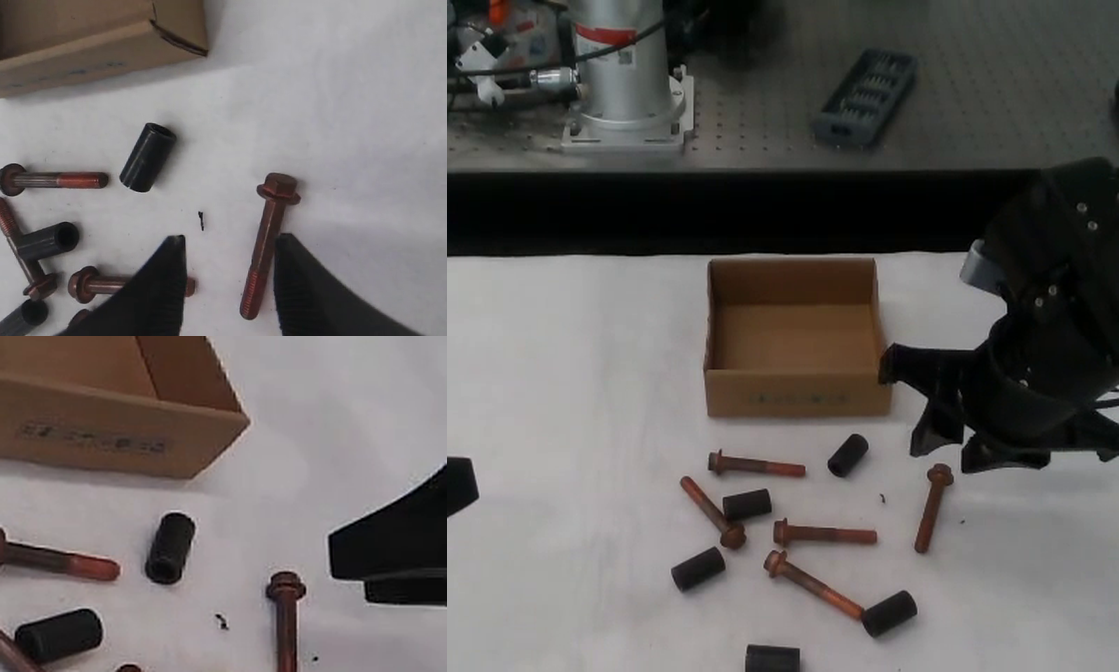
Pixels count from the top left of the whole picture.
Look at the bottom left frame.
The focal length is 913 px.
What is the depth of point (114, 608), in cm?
40.1
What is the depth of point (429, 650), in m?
0.51
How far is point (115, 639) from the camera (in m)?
0.39
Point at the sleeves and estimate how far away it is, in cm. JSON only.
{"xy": [58, 635], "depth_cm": 36.0}
